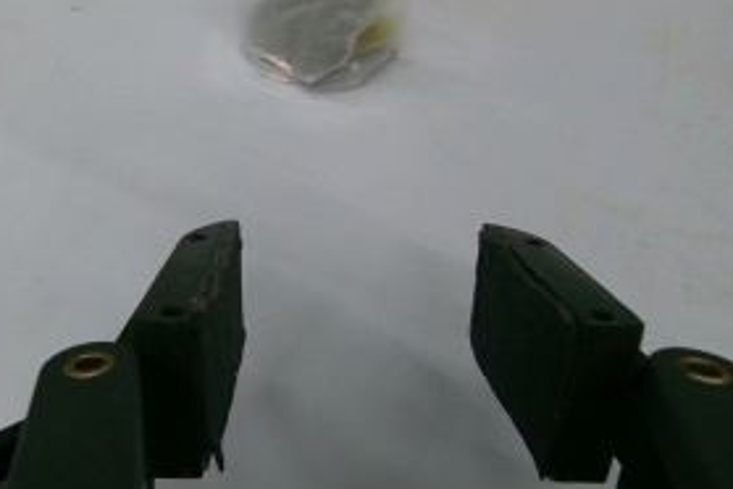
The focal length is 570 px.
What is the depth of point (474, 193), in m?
0.146
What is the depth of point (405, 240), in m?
0.138
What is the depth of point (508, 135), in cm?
15.6
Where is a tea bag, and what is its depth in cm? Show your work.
Location: (327, 19)
Opposite edges: (258, 10), (403, 10)
Size in pixels = 403 - 258 = 145 px
Actual size: about 4.2 cm
Distance = focal length * actual size / size in pixels = 570 * 4.2 / 145 = 16.5 cm
